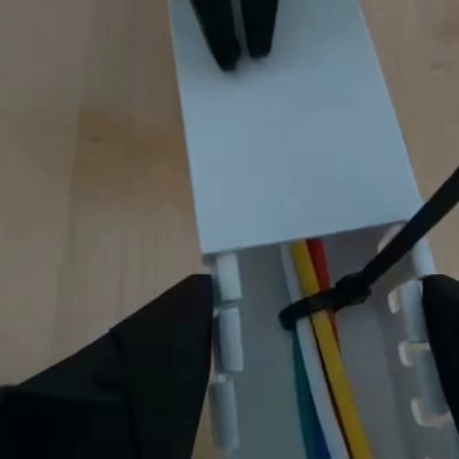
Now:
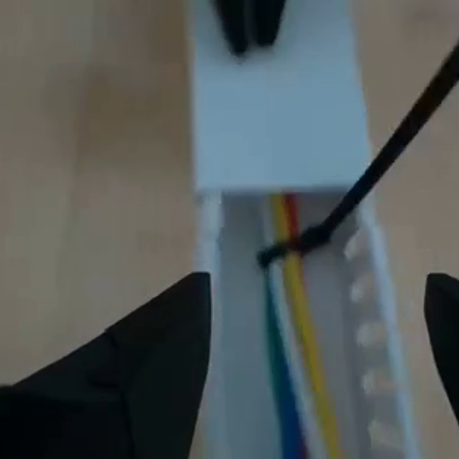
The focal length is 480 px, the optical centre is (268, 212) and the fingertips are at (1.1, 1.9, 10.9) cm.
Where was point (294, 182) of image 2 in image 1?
[316, 233]
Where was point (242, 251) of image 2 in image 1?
[265, 309]
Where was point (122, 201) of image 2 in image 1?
[122, 259]
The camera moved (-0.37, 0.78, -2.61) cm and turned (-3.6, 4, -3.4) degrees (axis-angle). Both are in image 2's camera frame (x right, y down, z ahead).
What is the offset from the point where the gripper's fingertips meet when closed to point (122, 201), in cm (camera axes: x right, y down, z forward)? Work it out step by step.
Same point in image 1: (122, 259)
Lens distortion: small
Corrected for the turn = (122, 259) rotated by (3.6, -4, 3.4) degrees = (83, 220)
Shift in x = 83 - 122 = -39 px
Pixels from centre = 83 - 268 = -185 px
Depth = (focal length * move right - pixels from centre * move ahead) / shift = (480 * (-0.37) - (-185) * (-2.61)) / (-39) = (-177.6 - 482.85) / (-39) = -660.45 / (-39) = 16.9 cm
Right of the camera = (x - centre x) * depth / focal length = (122 - 268) * 16.9 / 480 = -5.1 cm
Down from the camera = (y - centre y) * depth / focal length = (201 - 212) * 16.9 / 480 = -0.4 cm
Offset = (right, down, depth) - fingertips = (-5.1, -0.4, 16.9) - (1.1, 1.9, 10.9) = (-6.2, -2.3, 6.0) cm
Between the fingers? no
